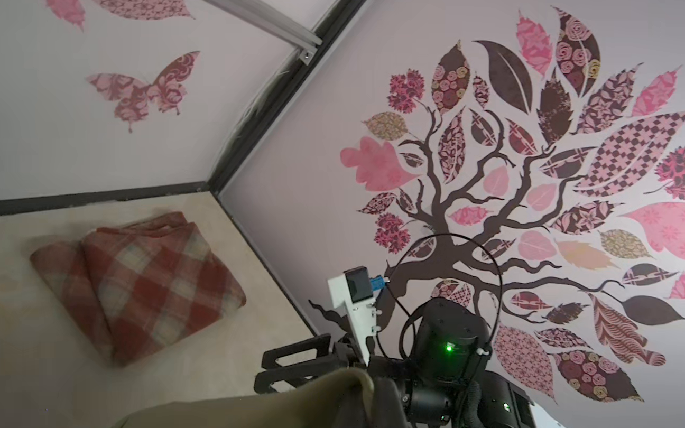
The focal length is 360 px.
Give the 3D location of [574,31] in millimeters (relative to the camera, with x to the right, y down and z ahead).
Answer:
(421, -309, 604)

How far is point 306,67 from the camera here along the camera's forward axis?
809 mm

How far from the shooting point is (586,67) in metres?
0.604

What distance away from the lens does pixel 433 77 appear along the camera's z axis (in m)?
0.715

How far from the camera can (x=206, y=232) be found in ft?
2.637

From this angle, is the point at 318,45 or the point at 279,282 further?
the point at 279,282

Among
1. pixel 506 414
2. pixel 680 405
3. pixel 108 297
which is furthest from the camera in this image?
pixel 680 405

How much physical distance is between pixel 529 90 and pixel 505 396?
20.48 inches

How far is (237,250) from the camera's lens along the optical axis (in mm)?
832

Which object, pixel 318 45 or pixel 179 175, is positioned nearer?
pixel 318 45

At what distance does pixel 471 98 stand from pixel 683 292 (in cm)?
49.9

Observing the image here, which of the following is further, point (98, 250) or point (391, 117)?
point (391, 117)

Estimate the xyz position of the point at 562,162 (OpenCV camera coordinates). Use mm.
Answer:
(417, -92, 639)

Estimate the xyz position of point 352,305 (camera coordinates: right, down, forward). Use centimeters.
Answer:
(1.2, 9.0, 37.8)

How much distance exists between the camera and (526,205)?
2.210 ft

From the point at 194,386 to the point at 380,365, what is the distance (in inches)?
13.66

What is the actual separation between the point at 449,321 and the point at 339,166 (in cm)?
51.7

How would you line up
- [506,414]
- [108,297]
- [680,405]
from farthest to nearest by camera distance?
[680,405] > [108,297] > [506,414]

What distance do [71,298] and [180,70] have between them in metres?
0.383

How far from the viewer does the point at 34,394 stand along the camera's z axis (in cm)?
44.5

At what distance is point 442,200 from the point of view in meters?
0.738

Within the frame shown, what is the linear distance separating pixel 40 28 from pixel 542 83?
769mm

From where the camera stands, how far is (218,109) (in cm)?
79.7
